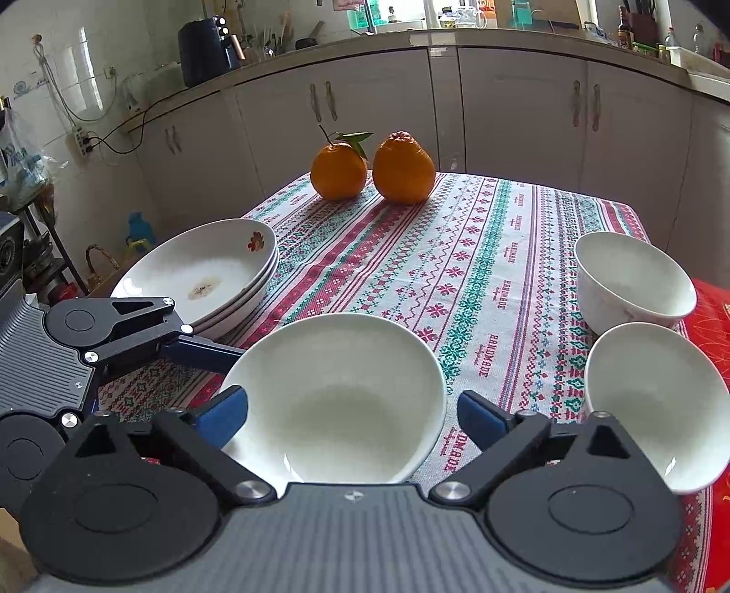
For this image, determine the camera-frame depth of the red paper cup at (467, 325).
I don't see any red paper cup in this image.

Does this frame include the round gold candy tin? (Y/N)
N

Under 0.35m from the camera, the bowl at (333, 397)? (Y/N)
Y

